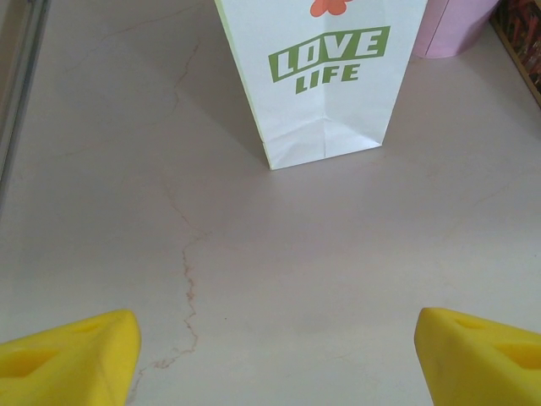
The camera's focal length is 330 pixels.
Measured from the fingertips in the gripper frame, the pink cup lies 167 mm right, 90 mm up and 281 mm forward.
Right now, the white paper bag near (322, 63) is 177 mm from the gripper tips.
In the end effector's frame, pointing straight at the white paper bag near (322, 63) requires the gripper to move up.
